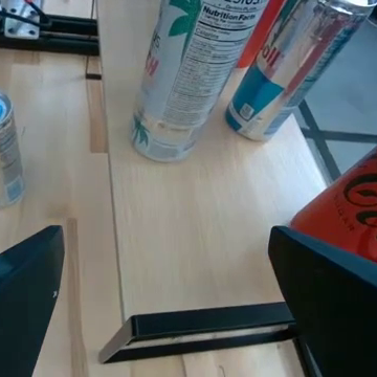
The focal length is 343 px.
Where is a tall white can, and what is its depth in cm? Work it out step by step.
Location: (188, 72)
Endpoints: (148, 49), (224, 87)
Size in pixels = √((224 - 148)² + (87 - 49)²) = 85 px
Actual size ≈ 5.4 cm
Depth = focal length · actual size / size in pixels = 343 · 5.4 / 85 = 21.8 cm
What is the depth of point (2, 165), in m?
0.325
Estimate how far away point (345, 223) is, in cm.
20.9
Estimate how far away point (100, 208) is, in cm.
41.3
